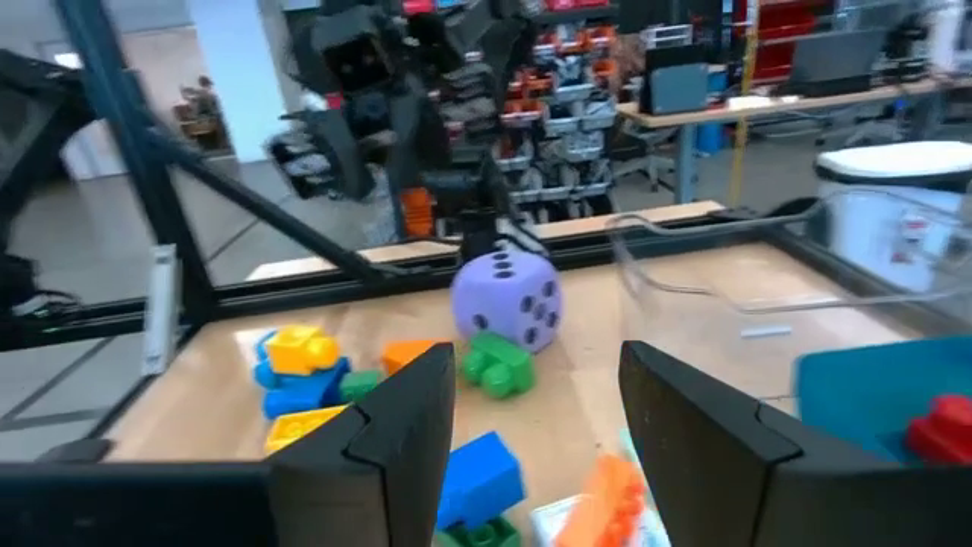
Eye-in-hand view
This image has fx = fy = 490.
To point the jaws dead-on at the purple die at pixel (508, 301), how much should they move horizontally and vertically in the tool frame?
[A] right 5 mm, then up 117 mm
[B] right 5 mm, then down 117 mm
B

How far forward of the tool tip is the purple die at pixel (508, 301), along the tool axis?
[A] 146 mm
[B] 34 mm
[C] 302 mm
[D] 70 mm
C

